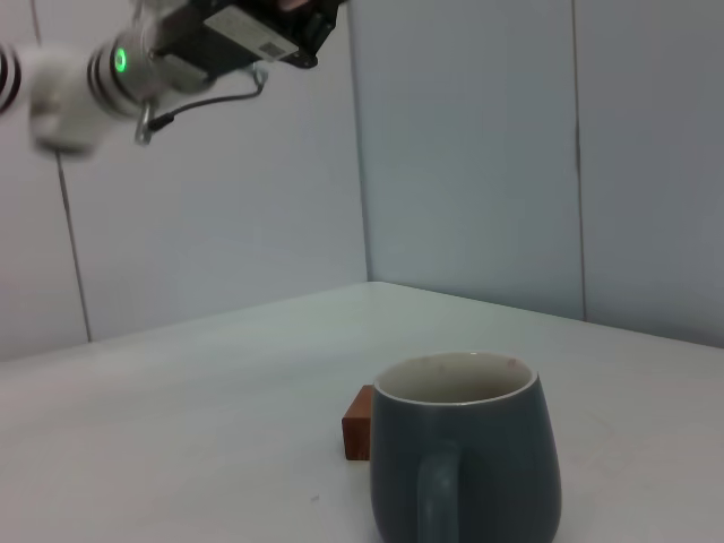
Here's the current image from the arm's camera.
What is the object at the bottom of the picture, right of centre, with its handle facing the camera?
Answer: A dark grey-green mug
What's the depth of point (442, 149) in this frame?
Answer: 890 millimetres.
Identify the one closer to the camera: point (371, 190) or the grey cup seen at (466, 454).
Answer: The grey cup seen at (466, 454).
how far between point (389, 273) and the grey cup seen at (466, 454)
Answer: 737 millimetres.
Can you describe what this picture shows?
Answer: A dark grey-green mug stands on a white table in front of a reddish-brown block, with part of a robot arm blurred at the upper left and pale panels behind.
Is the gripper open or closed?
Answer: The photo doesn't clearly show the gripper's fingers, so it's not possible to tell.
